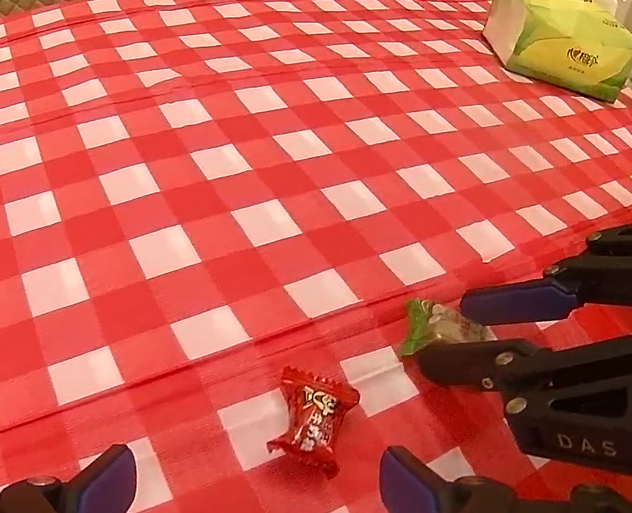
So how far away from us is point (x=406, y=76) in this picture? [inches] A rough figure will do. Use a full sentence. Point (x=406, y=76) is at a depth of 17 inches.
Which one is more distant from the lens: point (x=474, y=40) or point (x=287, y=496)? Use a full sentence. Of point (x=474, y=40) and point (x=287, y=496), the camera is farther from point (x=474, y=40).
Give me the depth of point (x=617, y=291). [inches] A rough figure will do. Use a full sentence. The image puts point (x=617, y=291) at a depth of 8 inches.
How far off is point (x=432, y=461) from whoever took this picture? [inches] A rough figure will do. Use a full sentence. The distance from the camera to point (x=432, y=461) is 8 inches.
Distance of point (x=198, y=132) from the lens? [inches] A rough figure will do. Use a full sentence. Point (x=198, y=132) lies at roughly 13 inches from the camera.
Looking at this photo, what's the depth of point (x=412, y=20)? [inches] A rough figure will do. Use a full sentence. As far as I can tell, point (x=412, y=20) is 21 inches from the camera.
